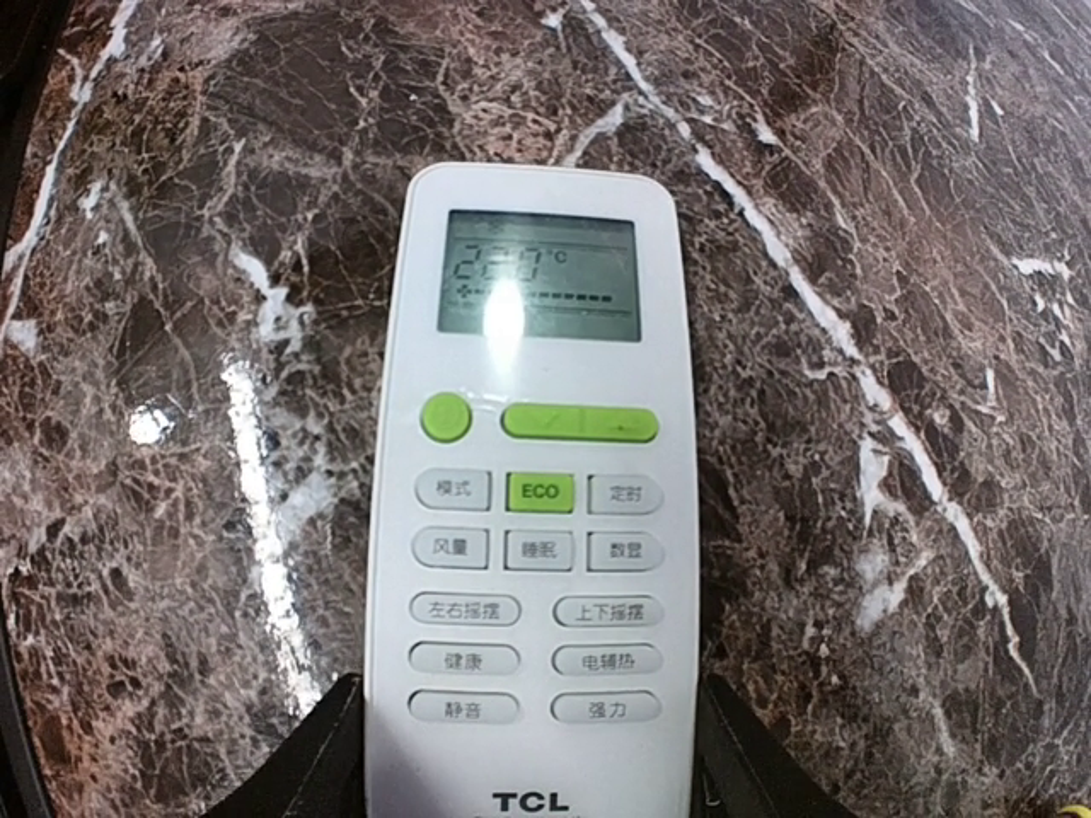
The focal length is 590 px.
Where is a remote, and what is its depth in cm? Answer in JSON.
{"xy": [532, 629], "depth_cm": 8.9}
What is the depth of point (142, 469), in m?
0.104
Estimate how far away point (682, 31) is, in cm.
15.3
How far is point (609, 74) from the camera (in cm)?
14.3
